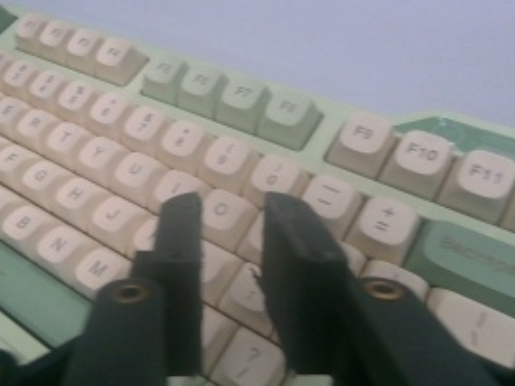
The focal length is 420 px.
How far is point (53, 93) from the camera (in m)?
0.182
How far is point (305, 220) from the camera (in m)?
0.090
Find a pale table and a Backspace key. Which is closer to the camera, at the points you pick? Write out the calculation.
Pale table: pixel (411, 49), depth ≈ 21.5 cm
Backspace key: pixel (483, 263), depth ≈ 11.3 cm
Depths: 11.3 < 21.5
Answer: Backspace key
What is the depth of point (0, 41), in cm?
22.2
